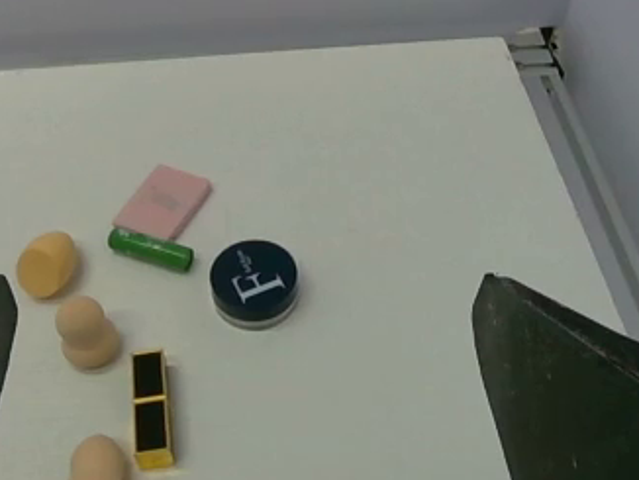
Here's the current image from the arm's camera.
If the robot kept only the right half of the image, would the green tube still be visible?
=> no
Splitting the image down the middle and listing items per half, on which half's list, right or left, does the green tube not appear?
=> right
